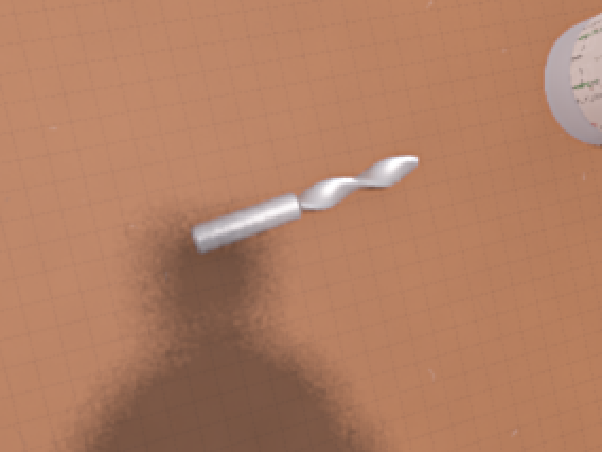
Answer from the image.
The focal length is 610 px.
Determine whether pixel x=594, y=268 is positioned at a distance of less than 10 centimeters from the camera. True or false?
false
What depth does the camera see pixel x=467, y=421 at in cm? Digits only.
22.6
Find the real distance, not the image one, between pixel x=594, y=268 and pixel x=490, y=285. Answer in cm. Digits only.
4.6
